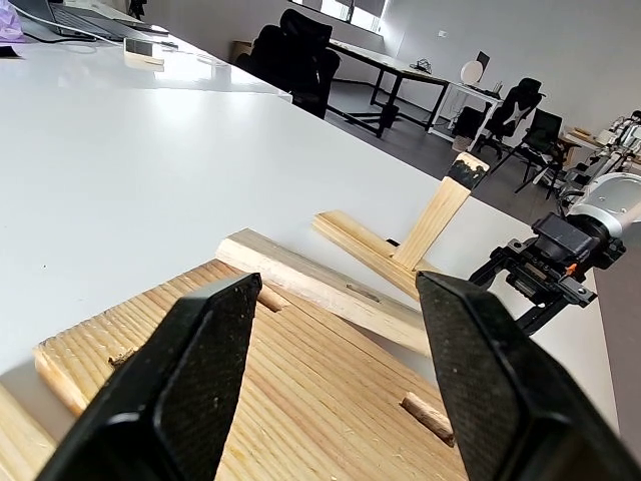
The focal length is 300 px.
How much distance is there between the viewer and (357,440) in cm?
15.9

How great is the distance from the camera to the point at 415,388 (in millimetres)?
197

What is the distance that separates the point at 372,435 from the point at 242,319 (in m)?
0.119

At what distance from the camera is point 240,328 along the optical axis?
0.280 ft

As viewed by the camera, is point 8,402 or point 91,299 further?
point 91,299

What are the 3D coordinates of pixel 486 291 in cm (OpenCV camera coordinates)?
(3.8, 0.7, 7.4)

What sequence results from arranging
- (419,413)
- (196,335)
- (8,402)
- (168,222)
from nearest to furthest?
(196,335)
(8,402)
(419,413)
(168,222)

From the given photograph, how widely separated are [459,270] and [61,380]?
1.220 ft

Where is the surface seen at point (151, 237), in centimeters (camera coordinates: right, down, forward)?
(-15.2, -1.9, 26.1)

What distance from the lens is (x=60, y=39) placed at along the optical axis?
625 mm

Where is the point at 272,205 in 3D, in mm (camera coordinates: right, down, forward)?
(-67, -65, 363)

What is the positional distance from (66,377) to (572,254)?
33.4 centimetres

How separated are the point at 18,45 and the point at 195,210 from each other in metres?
0.597

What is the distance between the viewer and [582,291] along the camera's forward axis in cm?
24.4

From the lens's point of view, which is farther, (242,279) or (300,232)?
(300,232)

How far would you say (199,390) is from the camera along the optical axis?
0.202 feet

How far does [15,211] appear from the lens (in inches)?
9.27

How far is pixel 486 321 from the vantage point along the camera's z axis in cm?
6.4

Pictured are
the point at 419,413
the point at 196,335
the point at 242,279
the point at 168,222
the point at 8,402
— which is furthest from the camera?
the point at 168,222

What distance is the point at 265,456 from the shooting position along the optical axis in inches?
5.55

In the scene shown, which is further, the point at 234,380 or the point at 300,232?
the point at 300,232

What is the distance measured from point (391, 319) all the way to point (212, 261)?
0.142m

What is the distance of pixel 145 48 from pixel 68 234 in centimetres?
66.5
